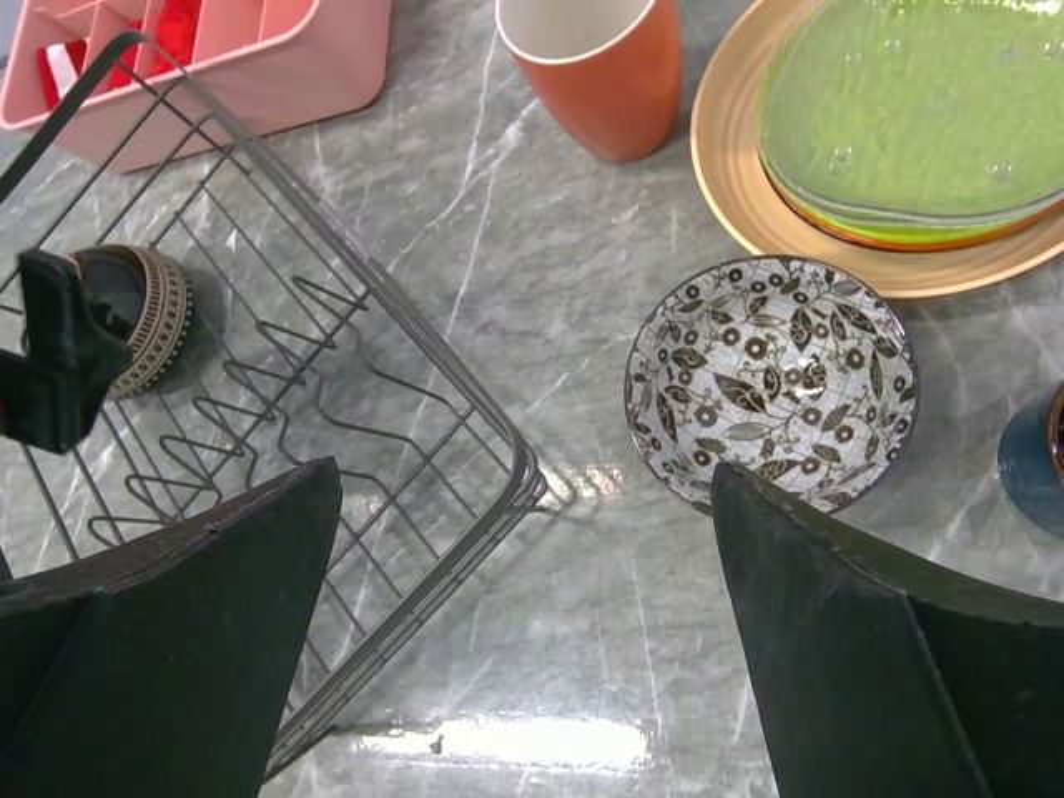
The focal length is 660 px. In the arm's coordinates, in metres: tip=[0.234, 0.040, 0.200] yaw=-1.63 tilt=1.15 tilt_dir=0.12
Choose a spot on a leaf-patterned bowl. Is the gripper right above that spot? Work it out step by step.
Leaf-patterned bowl: at (773, 366)
Where the gripper would land: (685, 522)
Gap right in the image ≈ 0.048 m
Gap up in the image ≈ 0.073 m
Image right, in the arm's axes = (cos(yaw), sin(yaw)) = (cos(-1.63), sin(-1.63)) = (-0.059, -0.998)
Image up, in the arm's axes = (-sin(yaw), cos(yaw)) = (0.998, -0.059)
Move = gap right * image right + gap up * image up = 0.048 * (-0.059, -0.998) + 0.073 * (0.998, -0.059) = (0.070, -0.052) m
Goal = tip + move = (0.234, 0.040) + (0.070, -0.052) = (0.304, -0.012) m
Length of the move = sqrt(0.070^2 + (-0.052)^2) = 0.087 m
Lined up (within 0.02 m)? 0.087 >= 0.02, so no
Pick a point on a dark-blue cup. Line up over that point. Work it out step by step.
Dark-blue cup: at (1033, 448)
Where the gripper would land: (685, 522)
Gap right in the image ≈ 0.135 m
Gap up in the image ≈ 0.019 m
Image right, in the arm's axes = (cos(yaw), sin(yaw)) = (cos(-1.63), sin(-1.63)) = (-0.059, -0.998)
Image up, in the arm's axes = (-sin(yaw), cos(yaw)) = (0.998, -0.059)
Move = gap right * image right + gap up * image up = 0.135 * (-0.059, -0.998) + 0.019 * (0.998, -0.059) = (0.011, -0.136) m
Goal = tip + move = (0.234, 0.040) + (0.011, -0.136) = (0.245, -0.096) m
Length of the move = sqrt(0.011^2 + (-0.136)^2) = 0.136 m
Lined up to begin with (within 0.02 m)? 0.136 >= 0.02, so no
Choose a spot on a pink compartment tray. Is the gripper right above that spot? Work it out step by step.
Pink compartment tray: at (286, 62)
Where the gripper would land: (685, 522)
Gap right in the image ≈ -0.228 m
Gap up in the image ≈ 0.291 m
Image right, in the arm's axes = (cos(yaw), sin(yaw)) = (cos(-1.63), sin(-1.63)) = (-0.059, -0.998)
Image up, in the arm's axes = (-sin(yaw), cos(yaw)) = (0.998, -0.059)
Move = gap right * image right + gap up * image up = -0.228 * (-0.059, -0.998) + 0.291 * (0.998, -0.059) = (0.304, 0.210) m
Goal = tip + move = (0.234, 0.040) + (0.304, 0.210) = (0.538, 0.250) m
Length of the move = sqrt(0.304^2 + 0.210^2) = 0.369 m
Lined up (within 0.02 m)? 0.369 >= 0.02, so no
